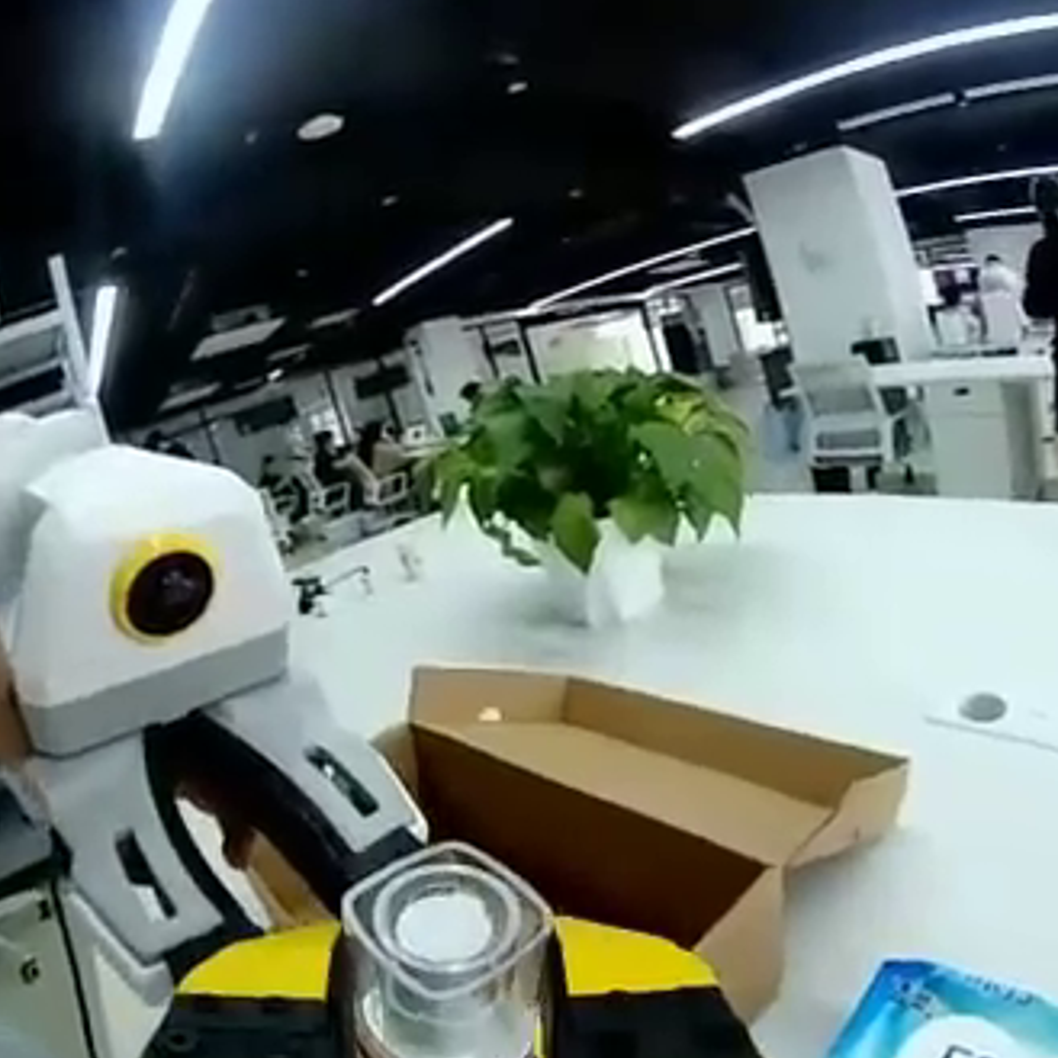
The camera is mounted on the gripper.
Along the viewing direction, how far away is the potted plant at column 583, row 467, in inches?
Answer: approximately 26.3 in
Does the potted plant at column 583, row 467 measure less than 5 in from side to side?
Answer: no
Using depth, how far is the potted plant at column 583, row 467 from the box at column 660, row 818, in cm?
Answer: approximately 45.7 cm
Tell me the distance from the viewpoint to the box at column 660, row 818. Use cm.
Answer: approximately 28.8 cm
